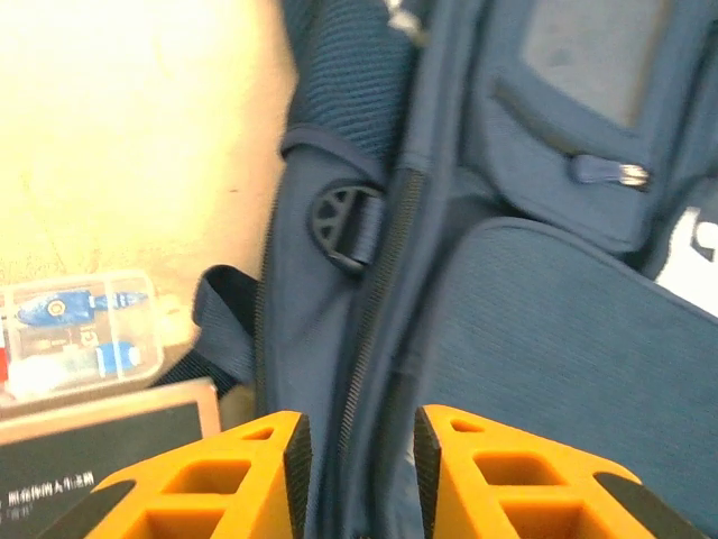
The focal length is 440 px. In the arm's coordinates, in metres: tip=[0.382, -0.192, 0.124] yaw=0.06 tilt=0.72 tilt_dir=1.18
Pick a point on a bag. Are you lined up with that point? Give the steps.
Bag: at (485, 202)
Where the gripper would land if it went straight down: (295, 396)
Gap right in the image: about 0.076 m
Gap up in the image: about 0.077 m
Image right, in the arm's axes = (cos(yaw), sin(yaw)) = (cos(0.06), sin(0.06)) = (0.998, 0.060)
Image up, in the arm's axes = (-sin(yaw), cos(yaw)) = (-0.060, 0.998)
Move = gap right * image right + gap up * image up = 0.076 * (0.998, 0.060) + 0.077 * (-0.060, 0.998) = (0.071, 0.081) m
Target = tip + move = (0.382, -0.192) + (0.071, 0.081) = (0.453, -0.111) m
Length of the move = sqrt(0.071^2 + 0.081^2) = 0.108 m
Lined up (within 0.02 m)? 0.108 >= 0.02, so no
